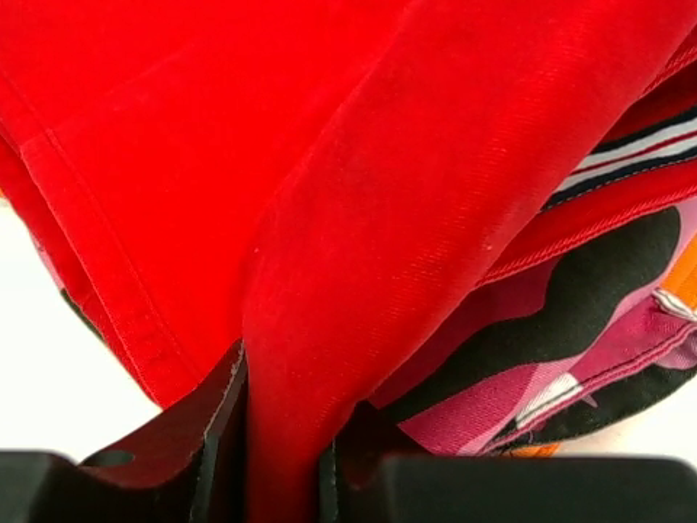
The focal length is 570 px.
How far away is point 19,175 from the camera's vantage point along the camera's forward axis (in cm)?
23.8

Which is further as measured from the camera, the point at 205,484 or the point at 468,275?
the point at 468,275

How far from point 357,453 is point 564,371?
0.347ft

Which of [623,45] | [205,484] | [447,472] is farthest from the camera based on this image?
[623,45]

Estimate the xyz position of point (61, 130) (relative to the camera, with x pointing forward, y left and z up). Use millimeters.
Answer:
(215, 111, 51)

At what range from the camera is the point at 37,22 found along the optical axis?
0.763 feet

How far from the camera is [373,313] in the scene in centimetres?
8.9

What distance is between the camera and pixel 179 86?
21.9 cm

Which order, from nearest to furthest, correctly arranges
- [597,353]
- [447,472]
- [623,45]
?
[447,472]
[623,45]
[597,353]

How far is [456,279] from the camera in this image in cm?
8.9

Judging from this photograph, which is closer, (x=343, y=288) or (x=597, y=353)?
(x=343, y=288)

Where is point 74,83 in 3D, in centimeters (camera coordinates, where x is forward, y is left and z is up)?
(22.6, 11.1, 7.2)

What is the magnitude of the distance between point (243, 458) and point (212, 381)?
0.069 feet

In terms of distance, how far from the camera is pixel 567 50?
8.6 centimetres

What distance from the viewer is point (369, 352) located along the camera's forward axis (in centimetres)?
8.9

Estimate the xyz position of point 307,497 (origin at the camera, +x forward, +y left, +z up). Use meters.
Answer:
(0.089, 0.007, -0.038)

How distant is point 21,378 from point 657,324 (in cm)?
27.7

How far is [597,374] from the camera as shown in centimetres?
17.0

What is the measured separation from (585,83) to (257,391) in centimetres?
7.3

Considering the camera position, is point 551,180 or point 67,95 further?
point 67,95

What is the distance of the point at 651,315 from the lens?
0.572 ft

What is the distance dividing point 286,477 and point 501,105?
67mm
